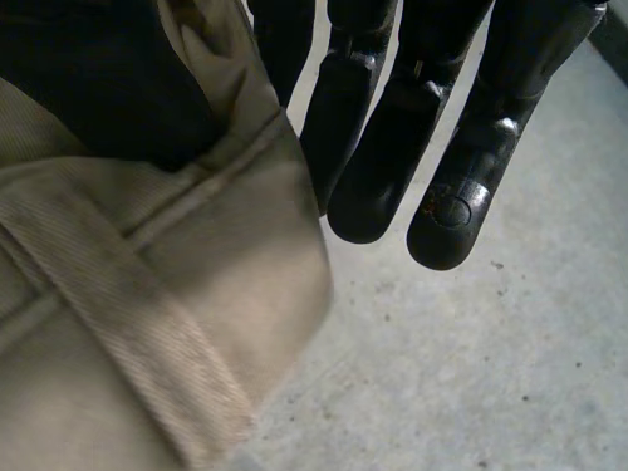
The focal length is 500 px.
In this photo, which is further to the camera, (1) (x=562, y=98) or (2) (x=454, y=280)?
(1) (x=562, y=98)

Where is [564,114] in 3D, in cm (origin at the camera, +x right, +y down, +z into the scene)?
(54.5, -26.2, 111.2)

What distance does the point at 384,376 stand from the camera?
25.18 inches

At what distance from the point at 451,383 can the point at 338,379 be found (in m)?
0.17

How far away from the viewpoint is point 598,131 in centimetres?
113.0

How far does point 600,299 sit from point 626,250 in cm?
15.8

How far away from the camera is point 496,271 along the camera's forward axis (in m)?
0.81

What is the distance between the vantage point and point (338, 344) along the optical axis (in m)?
0.64

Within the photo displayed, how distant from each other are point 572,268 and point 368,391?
1.591 ft

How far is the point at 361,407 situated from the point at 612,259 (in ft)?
2.03

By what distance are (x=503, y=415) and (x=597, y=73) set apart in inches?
38.07

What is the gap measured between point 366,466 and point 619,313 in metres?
0.57

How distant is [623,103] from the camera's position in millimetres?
1235

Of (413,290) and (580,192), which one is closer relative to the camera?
(413,290)

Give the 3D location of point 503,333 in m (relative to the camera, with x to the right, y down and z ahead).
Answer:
(0.284, 0.148, 0.752)

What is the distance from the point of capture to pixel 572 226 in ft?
3.08

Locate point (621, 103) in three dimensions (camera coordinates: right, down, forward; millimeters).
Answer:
(736, -315, 1230)

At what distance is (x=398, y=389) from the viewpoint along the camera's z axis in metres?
0.64

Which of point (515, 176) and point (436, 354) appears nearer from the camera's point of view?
point (436, 354)

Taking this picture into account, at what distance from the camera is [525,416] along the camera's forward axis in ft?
2.28

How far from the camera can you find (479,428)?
65.7 centimetres
